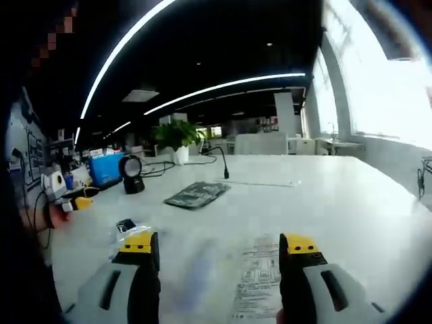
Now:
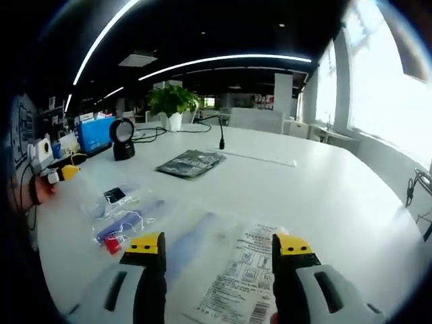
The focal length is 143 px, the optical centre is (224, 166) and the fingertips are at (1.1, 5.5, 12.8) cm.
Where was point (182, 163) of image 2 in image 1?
[188, 195]
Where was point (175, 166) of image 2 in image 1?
[182, 198]
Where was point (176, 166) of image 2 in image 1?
[183, 198]
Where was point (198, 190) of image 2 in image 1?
[204, 218]
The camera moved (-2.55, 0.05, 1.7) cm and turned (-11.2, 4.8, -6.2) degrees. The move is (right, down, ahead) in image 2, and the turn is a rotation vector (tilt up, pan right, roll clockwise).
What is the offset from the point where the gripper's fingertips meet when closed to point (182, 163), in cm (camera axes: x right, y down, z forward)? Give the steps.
Same point in image 1: (188, 195)
Lens distortion: small
Without the rotation = (188, 195) rotated by (11.2, -4.8, 6.2) degrees = (174, 162)
Parallax in x = 174 - 182 = -8 px, too small to triangulate
Depth by eye ~ 36.1 cm
Right of the camera ~ -10.9 cm
Down from the camera ~ -0.7 cm
Offset = (right, down, depth) - fingertips = (-10.9, -0.7, 36.1) - (1.1, 5.5, 12.8) = (-12.0, -6.2, 23.3) cm
Would closing now pinch that exact spot? no
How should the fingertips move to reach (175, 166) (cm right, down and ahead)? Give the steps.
Same point in image 1: (182, 198)
Lens distortion: small
Without the rotation = (182, 198) rotated by (11.2, -4.8, 6.2) degrees = (168, 165)
Parallax in x = 168 - 175 = -7 px, too small to triangulate
Depth by eye ~ 34.4 cm
Right of the camera ~ -12.2 cm
Down from the camera ~ 0.0 cm
Offset = (right, down, depth) - fingertips = (-12.2, 0.0, 34.4) - (1.1, 5.5, 12.8) = (-13.3, -5.5, 21.6) cm
Would closing now pinch that exact spot? no
